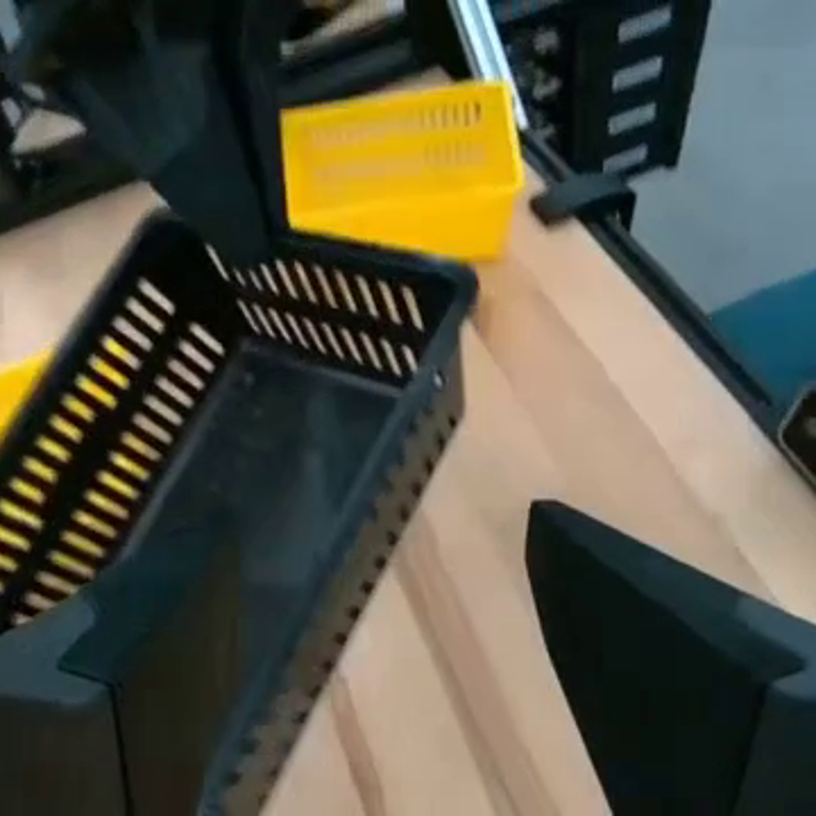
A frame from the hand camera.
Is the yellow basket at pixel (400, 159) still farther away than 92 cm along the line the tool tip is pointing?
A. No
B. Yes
A
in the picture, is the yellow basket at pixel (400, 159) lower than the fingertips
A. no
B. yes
A
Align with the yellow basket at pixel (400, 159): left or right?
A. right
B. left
A
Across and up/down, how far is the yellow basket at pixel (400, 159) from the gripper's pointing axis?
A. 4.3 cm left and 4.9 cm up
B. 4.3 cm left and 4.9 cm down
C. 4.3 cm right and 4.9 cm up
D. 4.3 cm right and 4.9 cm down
C
